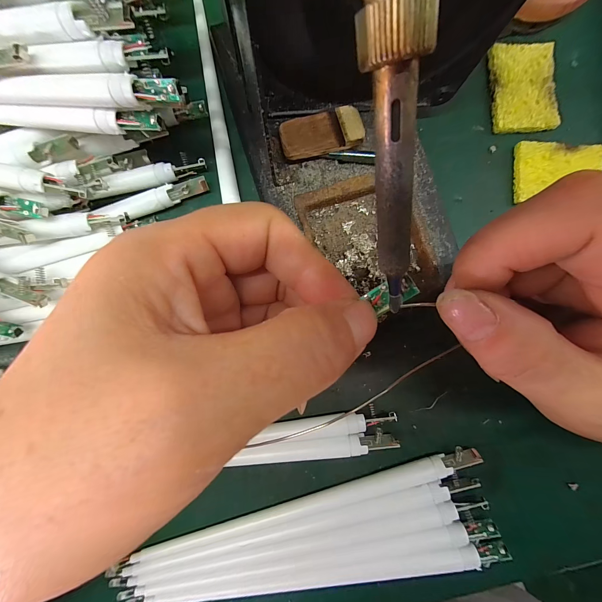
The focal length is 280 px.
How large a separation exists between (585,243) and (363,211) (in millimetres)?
116

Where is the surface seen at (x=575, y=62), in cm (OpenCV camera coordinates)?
(18.3, -16.0, 18.6)

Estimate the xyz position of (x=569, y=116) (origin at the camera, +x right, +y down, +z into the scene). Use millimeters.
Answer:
(180, -123, 186)

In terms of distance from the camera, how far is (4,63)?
11.5 cm

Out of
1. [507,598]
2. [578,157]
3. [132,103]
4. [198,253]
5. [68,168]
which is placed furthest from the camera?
[507,598]

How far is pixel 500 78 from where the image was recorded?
0.18m

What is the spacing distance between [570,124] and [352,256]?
6.82 inches

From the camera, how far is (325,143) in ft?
0.51

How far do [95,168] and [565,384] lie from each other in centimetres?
21.9

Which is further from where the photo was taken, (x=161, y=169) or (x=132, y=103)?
(x=161, y=169)

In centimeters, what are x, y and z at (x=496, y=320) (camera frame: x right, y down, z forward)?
(5.4, 0.5, 7.8)

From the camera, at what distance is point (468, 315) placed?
0.266 ft

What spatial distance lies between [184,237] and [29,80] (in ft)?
0.41

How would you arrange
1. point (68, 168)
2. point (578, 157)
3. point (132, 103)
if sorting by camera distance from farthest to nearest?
point (578, 157) > point (68, 168) > point (132, 103)

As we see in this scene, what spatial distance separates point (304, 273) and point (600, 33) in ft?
0.90

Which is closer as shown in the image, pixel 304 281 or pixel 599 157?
pixel 304 281

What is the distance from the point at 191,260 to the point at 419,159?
15.4 centimetres

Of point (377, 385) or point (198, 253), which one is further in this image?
point (377, 385)

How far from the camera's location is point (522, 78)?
17.8 centimetres

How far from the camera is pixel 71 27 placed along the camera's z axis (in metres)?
0.11

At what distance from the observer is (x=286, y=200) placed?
0.16 meters

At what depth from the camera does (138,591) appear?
0.15 m

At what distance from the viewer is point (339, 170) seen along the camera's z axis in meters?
0.16
